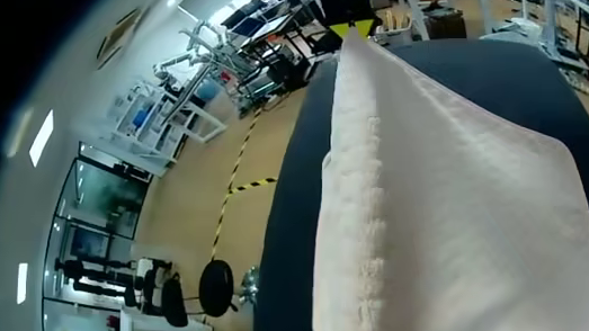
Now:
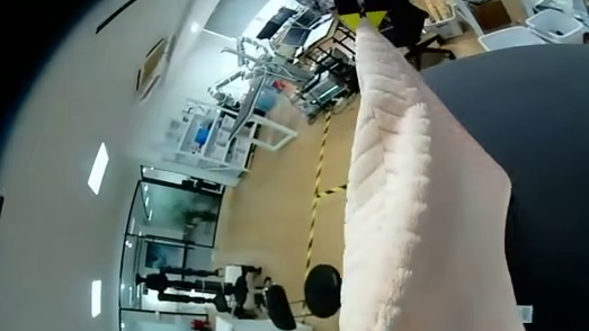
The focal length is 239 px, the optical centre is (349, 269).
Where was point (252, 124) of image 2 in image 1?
[190, 113]
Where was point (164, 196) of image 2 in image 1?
[96, 179]
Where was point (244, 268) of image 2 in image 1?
[156, 262]
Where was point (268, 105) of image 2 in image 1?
[209, 95]
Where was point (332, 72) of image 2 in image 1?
[272, 68]
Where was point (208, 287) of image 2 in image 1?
[120, 279]
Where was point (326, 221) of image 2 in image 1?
[233, 218]
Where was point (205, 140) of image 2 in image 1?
[142, 123]
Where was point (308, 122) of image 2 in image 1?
[238, 116]
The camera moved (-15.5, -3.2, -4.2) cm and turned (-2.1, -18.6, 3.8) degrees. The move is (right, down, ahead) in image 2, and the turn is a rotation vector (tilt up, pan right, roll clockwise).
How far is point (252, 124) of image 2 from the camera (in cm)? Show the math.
Same point in image 1: (190, 113)
Lens distortion: too large to triangulate
Depth ≈ 329.0 cm
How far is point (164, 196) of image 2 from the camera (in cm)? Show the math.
Same point in image 1: (96, 179)
Lens distortion: too large to triangulate
Depth ≈ 324.1 cm
